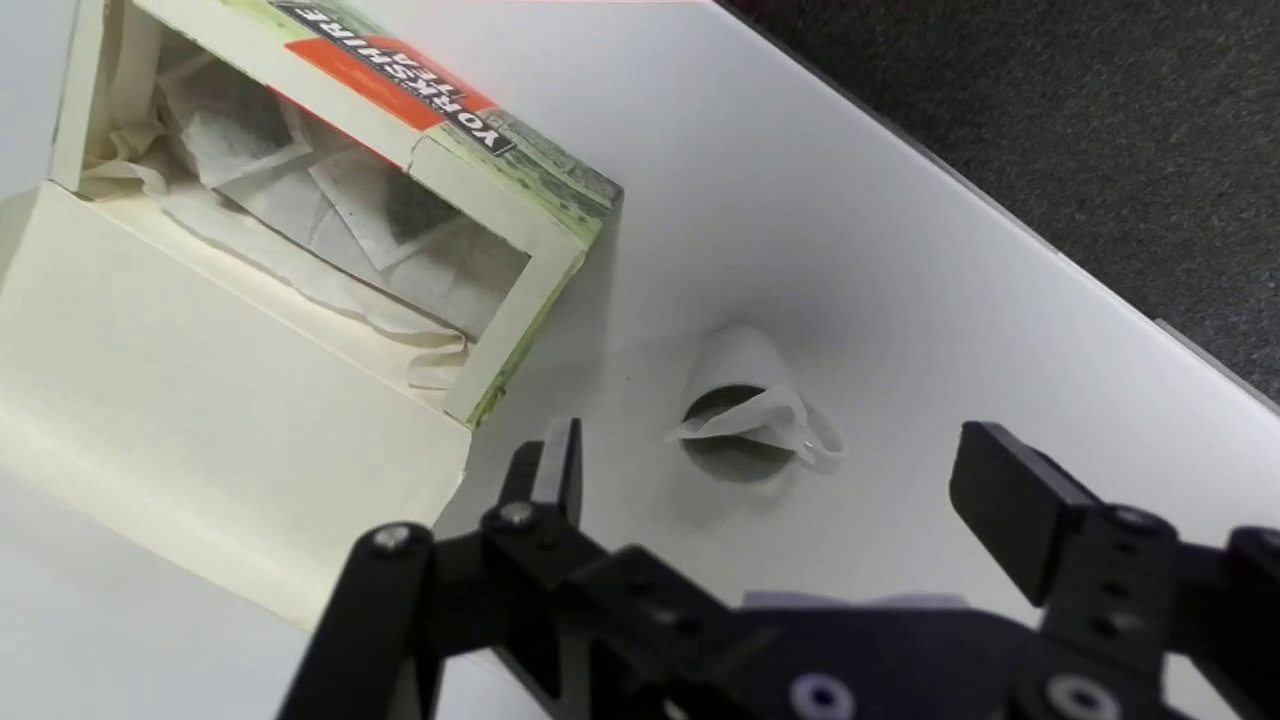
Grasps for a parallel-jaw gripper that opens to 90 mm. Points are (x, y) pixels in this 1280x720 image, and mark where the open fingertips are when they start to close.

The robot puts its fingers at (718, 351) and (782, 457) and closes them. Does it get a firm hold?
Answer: Yes

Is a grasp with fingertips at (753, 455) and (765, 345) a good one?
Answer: Yes

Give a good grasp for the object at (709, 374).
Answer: [[737, 454], [815, 366]]

